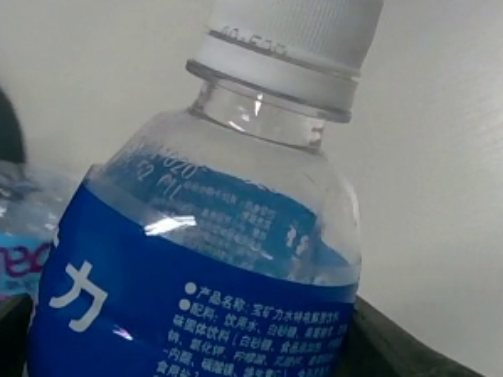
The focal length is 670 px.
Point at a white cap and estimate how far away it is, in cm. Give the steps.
Location: (291, 26)
Edge pixels: (215, 7), (364, 57)
Span in the image = √((364 - 215)² + (57 - 7)²) = 157 px
Real span ≈ 2.8 cm
Distance from the camera = focal length × real span / span in the image = 670 × 2.8 / 157 = 11.9 cm
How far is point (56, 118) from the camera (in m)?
0.39
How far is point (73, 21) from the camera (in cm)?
38.5
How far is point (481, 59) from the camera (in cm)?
25.7
